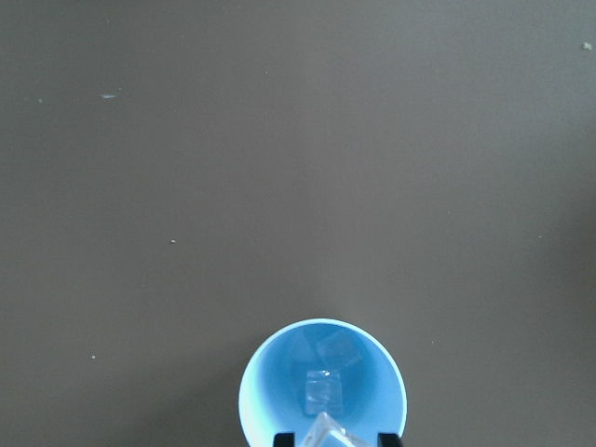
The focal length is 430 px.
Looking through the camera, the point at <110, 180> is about 30.4 cm away.
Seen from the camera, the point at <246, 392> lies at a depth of 20.8 cm.
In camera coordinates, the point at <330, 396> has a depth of 26.8 cm.
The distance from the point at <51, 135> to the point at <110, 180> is 5.7 cm.
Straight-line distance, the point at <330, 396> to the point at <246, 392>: 7.9 cm.
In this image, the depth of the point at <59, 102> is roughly 31.3 cm.
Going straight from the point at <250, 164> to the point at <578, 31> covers 24.1 cm.
